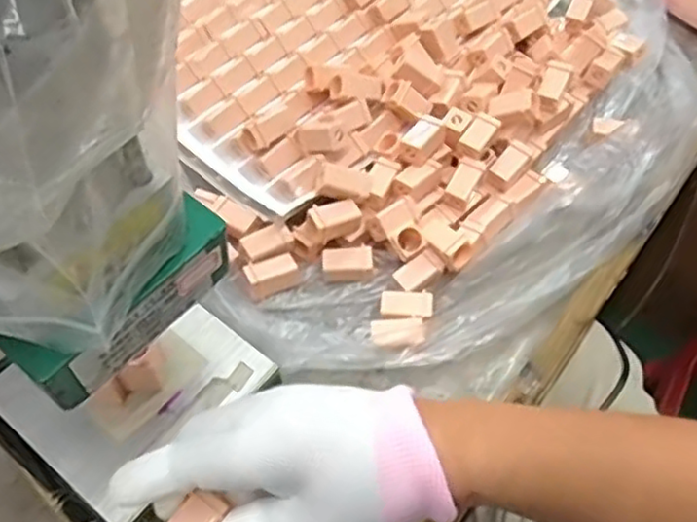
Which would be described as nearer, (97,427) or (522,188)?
(97,427)

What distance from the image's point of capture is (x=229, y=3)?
0.599 meters

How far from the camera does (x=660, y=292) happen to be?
3.602 ft

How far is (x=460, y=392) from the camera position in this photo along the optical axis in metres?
0.452

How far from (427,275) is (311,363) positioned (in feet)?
0.347

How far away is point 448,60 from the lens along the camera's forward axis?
1.805ft

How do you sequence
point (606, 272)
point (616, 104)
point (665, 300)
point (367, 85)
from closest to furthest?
point (606, 272)
point (367, 85)
point (616, 104)
point (665, 300)

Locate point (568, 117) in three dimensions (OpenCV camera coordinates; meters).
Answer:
(0.177, -0.116, 0.554)

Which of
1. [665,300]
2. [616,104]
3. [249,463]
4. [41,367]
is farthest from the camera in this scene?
[665,300]

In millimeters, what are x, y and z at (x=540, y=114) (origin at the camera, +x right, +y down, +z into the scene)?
(150, -114, 535)

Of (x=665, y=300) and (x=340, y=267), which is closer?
(x=340, y=267)

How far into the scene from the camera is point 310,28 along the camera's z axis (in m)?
0.575

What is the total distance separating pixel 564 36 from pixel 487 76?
0.125 meters

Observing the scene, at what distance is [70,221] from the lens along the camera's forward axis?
0.237 meters

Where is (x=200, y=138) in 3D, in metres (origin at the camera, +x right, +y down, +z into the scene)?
(-0.114, -0.094, 0.526)

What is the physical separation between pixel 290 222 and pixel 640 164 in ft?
0.824

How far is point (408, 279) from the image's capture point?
1.562ft

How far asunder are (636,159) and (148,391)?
14.24 inches

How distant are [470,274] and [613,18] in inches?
12.58

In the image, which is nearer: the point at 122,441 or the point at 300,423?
the point at 300,423

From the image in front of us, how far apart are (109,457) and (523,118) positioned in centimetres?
36.7

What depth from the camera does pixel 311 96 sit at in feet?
1.754

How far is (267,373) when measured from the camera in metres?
0.404
